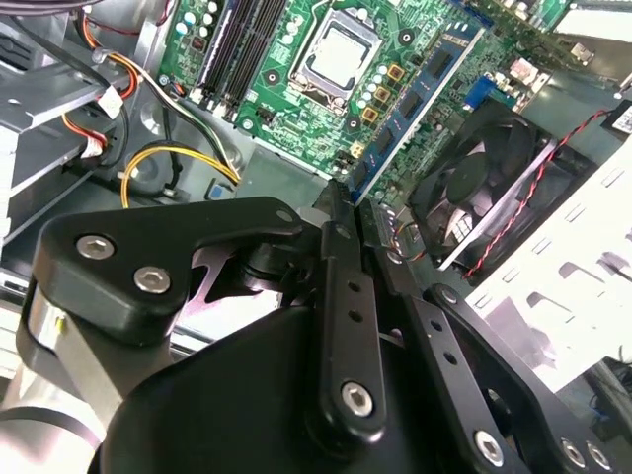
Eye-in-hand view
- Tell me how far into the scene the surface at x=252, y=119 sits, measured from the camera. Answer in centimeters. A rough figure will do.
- 32 cm
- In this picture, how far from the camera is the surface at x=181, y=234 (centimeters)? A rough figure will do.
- 9 cm
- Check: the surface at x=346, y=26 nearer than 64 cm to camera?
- yes
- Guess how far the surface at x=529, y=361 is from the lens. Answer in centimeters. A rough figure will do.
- 30 cm
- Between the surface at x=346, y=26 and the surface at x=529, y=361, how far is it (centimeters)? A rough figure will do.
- 29 cm
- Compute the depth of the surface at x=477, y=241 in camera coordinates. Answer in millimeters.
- 215 mm
